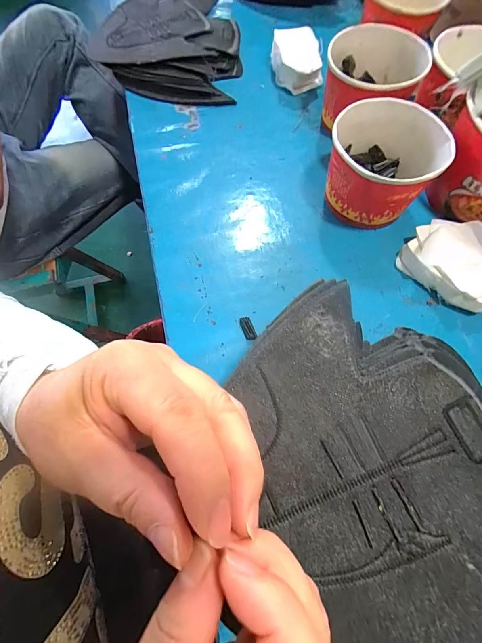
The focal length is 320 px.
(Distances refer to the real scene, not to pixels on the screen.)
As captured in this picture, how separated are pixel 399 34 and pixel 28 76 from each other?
64.2 cm

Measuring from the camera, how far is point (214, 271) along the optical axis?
0.355 meters

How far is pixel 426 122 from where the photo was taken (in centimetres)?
35.2

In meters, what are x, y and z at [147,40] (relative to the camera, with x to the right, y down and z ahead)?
(-0.133, -0.400, 0.457)

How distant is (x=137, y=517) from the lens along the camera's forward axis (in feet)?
0.366

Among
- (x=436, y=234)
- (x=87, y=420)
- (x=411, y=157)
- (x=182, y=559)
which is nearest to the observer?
(x=182, y=559)

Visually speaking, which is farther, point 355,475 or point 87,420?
point 355,475

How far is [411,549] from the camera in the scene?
0.164 metres

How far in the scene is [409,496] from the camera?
171mm

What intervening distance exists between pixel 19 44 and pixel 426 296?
0.830 metres

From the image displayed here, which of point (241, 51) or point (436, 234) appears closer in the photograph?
point (436, 234)

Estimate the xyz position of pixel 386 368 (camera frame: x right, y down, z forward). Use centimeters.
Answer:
(8.9, 2.8, 19.6)

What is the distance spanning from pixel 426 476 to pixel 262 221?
0.987 ft

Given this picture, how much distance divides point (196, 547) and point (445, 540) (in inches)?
5.27

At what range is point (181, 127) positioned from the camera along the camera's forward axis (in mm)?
432

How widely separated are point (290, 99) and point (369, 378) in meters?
0.452

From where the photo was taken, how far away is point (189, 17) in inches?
19.49

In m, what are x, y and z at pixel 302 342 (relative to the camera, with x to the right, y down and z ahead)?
(0.039, 0.013, 0.202)

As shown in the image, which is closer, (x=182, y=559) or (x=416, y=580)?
(x=182, y=559)

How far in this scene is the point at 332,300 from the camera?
0.691 feet

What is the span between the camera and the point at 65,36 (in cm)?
59.9

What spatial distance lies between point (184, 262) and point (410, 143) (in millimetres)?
297

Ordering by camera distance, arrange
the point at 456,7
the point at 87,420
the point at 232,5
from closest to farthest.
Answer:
1. the point at 87,420
2. the point at 456,7
3. the point at 232,5
